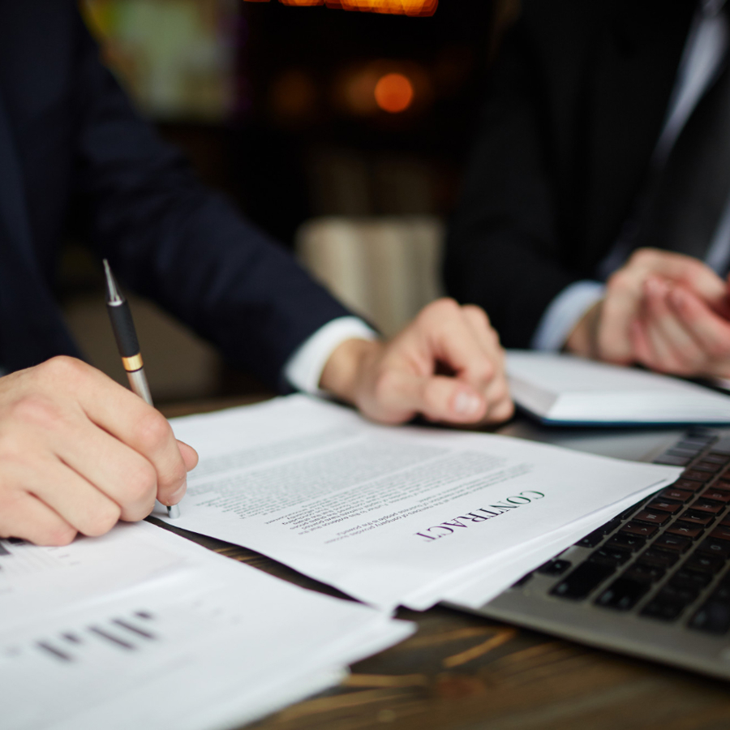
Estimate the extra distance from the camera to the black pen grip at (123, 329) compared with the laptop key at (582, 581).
6.7 cm
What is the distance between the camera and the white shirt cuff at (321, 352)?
68.5 cm
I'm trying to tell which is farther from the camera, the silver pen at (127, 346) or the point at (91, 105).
The point at (91, 105)
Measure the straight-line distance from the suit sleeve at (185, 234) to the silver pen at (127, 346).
34.9 cm
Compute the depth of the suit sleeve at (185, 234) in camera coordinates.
77.0 cm
